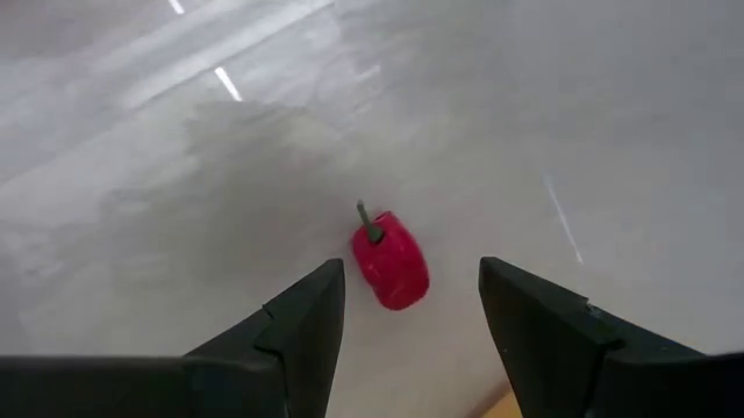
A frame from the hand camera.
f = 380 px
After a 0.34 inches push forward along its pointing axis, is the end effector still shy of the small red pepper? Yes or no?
yes
